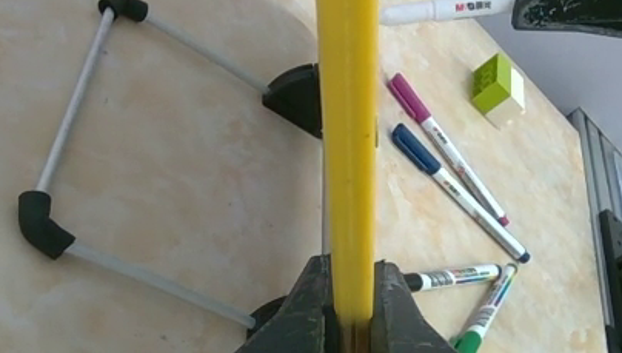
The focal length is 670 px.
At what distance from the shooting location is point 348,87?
3.06 inches

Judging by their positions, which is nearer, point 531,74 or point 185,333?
point 185,333

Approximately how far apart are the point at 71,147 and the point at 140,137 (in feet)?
0.115

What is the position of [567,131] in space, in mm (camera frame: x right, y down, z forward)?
(303, -53, 768)

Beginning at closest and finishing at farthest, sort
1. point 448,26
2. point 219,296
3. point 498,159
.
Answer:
point 219,296
point 498,159
point 448,26

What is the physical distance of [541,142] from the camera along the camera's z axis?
0.678m

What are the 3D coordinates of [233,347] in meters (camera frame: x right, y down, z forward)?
(-0.031, 0.070, 0.272)

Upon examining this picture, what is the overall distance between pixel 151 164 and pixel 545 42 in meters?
0.649

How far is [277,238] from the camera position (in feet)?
1.075

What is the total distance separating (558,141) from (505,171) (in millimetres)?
188

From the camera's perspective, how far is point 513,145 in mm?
617

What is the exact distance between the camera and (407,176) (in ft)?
1.467

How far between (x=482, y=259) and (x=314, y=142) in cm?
15.3

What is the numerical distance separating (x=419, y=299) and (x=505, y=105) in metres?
0.292

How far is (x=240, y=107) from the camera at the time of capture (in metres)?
0.366

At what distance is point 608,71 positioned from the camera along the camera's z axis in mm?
813

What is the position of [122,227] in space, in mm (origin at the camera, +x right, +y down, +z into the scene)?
(-74, 20, 269)

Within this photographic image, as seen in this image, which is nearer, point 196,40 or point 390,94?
point 196,40

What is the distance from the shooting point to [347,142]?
0.083 metres

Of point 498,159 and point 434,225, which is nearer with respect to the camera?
point 434,225

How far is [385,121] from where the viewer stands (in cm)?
47.0

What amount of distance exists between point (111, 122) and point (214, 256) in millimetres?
74

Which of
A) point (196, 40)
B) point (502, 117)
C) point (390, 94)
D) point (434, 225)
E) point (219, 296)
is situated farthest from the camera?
point (502, 117)
